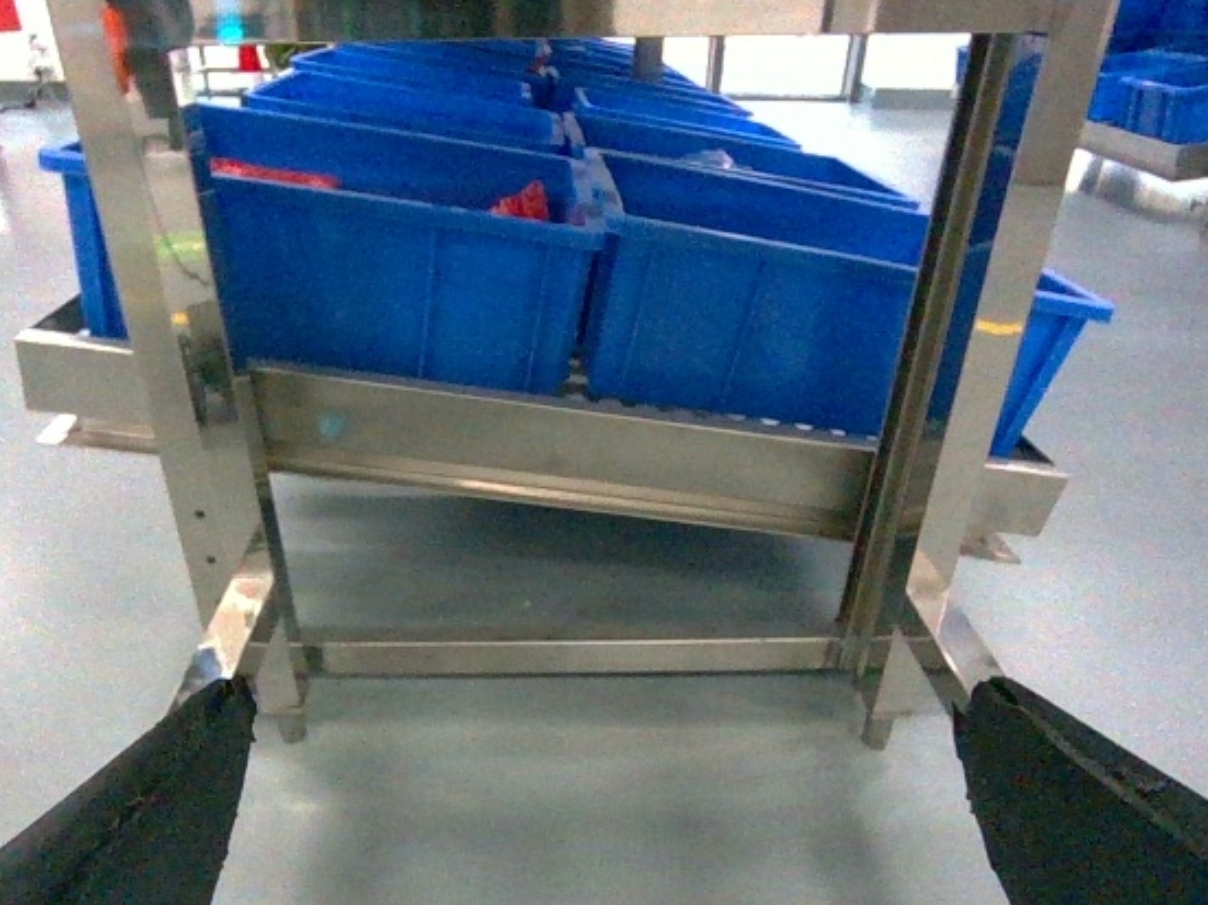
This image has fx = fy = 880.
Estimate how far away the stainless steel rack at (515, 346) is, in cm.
71.6
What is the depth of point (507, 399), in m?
0.78
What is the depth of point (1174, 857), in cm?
7.0
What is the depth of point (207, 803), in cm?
9.4
